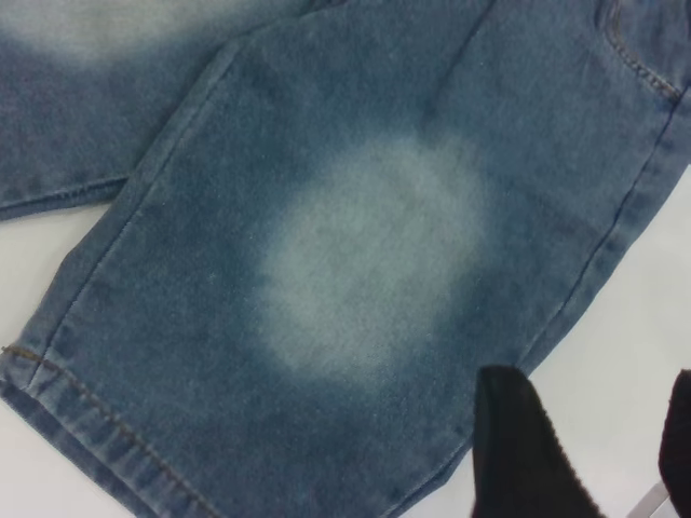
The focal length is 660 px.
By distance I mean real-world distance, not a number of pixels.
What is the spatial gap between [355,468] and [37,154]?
0.719ft

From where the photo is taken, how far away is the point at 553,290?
380 millimetres

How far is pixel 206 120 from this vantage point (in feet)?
1.131

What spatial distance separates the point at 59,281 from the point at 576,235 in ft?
0.922

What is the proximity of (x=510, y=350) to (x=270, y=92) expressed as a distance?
0.192 metres

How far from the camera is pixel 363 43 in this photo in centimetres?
37.9

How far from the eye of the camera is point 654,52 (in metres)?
0.437

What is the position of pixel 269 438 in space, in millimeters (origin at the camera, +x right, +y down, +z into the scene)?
(-40, 84, 321)

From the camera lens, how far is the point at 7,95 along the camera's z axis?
1.076 feet

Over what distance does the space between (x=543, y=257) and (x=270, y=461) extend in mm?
190

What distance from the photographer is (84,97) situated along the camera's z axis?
337 mm

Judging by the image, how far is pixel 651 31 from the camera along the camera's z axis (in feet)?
1.446

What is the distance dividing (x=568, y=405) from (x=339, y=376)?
13.1 cm

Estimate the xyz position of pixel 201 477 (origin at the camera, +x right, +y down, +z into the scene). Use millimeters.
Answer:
(-71, 99, 310)

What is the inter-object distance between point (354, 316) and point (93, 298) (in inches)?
5.03

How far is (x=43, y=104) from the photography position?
1.087 ft

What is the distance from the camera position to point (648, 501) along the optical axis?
0.367 meters

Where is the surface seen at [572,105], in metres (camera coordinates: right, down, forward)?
(0.136, -0.100, 0.411)
